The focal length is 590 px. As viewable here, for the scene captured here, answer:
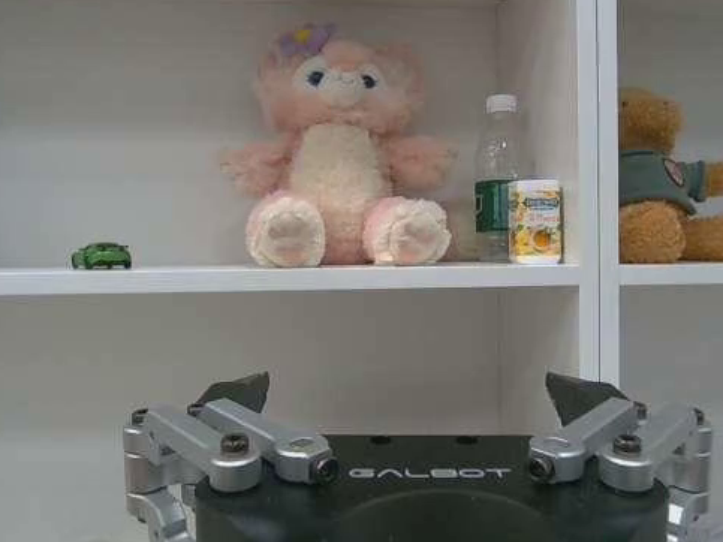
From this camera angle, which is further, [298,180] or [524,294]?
[524,294]

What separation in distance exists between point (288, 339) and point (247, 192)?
0.21 meters

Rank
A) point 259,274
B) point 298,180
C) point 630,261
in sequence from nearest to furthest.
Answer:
point 259,274 → point 630,261 → point 298,180

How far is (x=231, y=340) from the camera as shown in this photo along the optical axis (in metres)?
0.73

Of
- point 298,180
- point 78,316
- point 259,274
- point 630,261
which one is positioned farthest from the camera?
point 78,316

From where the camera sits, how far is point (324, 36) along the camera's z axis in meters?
0.64

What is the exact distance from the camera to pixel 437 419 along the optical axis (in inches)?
29.90

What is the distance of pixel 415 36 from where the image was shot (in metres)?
0.73

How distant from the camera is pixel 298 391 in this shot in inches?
29.28

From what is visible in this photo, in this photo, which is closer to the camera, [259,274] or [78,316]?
[259,274]

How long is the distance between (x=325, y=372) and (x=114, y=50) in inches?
18.57

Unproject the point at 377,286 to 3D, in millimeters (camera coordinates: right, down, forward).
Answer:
(14, 13, 507)

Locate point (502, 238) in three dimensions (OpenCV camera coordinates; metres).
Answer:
(0.145, -0.033, 0.602)

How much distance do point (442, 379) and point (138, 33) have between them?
0.57 metres

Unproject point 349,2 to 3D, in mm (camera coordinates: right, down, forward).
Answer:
(-15, -333, 715)

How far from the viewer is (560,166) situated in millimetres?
554

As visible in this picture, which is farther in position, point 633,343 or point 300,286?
point 633,343

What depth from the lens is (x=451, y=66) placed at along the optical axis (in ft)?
2.42

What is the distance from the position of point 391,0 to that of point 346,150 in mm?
244

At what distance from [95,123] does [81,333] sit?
0.26 m

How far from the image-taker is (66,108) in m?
0.71

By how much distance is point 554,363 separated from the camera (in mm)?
578

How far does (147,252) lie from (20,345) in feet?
0.61
